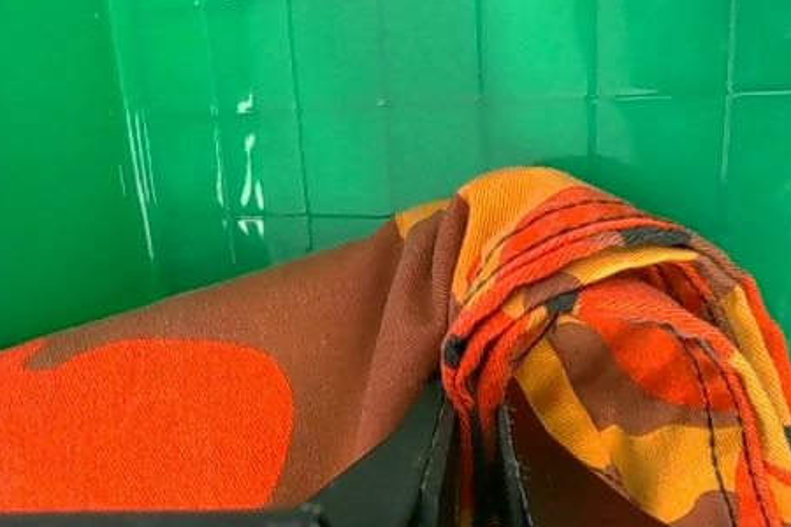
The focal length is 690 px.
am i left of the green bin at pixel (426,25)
No
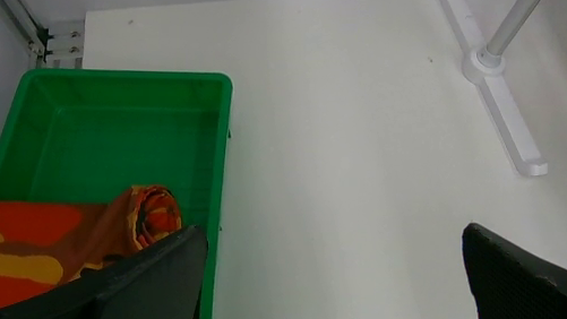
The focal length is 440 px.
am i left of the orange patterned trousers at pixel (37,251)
No
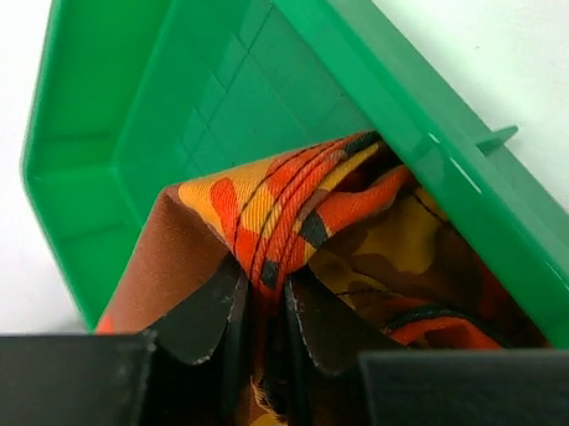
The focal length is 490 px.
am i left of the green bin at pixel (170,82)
No
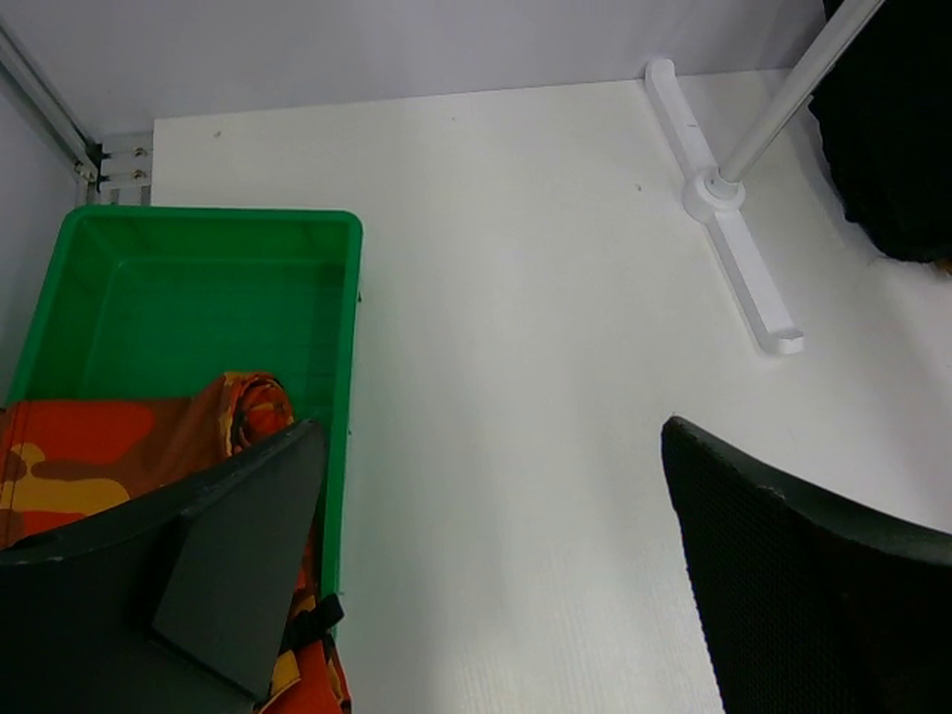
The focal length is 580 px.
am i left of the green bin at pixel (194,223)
No
